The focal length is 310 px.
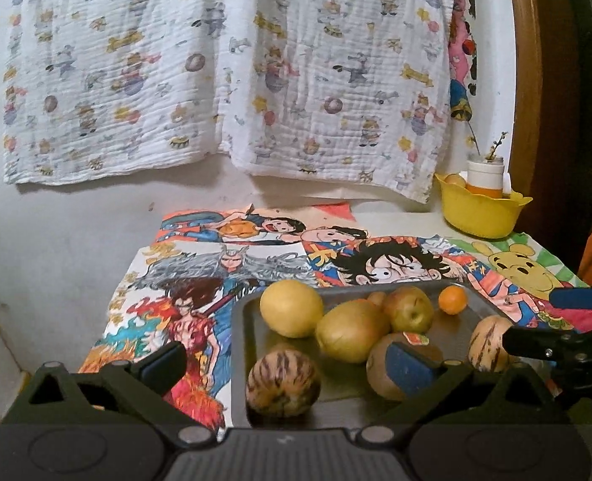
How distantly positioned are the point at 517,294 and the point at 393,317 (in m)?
0.21

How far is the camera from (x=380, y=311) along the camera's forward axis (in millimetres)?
266

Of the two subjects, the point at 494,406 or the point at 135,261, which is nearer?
the point at 494,406

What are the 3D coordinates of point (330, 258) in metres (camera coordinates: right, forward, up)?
(0.050, 0.451, -0.026)

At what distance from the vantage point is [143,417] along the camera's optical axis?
58 millimetres

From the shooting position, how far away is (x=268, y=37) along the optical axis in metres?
0.45

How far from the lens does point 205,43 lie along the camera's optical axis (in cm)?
45.2

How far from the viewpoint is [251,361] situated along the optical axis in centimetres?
25.0

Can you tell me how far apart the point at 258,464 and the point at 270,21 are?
1.905 ft

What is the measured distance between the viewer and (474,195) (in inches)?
19.80

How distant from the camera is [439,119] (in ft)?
1.84

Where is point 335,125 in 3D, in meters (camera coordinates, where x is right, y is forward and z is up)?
(0.075, 0.559, 0.219)

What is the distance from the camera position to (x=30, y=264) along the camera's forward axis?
1.813 ft

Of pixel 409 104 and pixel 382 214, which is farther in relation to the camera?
pixel 382 214

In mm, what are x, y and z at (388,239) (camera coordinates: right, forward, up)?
(154, 507, 3)

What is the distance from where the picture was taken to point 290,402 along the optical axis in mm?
187

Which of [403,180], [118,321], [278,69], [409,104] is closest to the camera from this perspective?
[118,321]

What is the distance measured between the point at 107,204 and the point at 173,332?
41.1 centimetres

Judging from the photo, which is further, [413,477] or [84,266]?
[84,266]

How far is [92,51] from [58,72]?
0.08 m

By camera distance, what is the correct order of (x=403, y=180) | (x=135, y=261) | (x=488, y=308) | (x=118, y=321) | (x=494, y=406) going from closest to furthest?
(x=494, y=406) → (x=118, y=321) → (x=488, y=308) → (x=135, y=261) → (x=403, y=180)

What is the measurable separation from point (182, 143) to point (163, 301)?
1.012 feet

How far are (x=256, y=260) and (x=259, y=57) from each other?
33.5cm
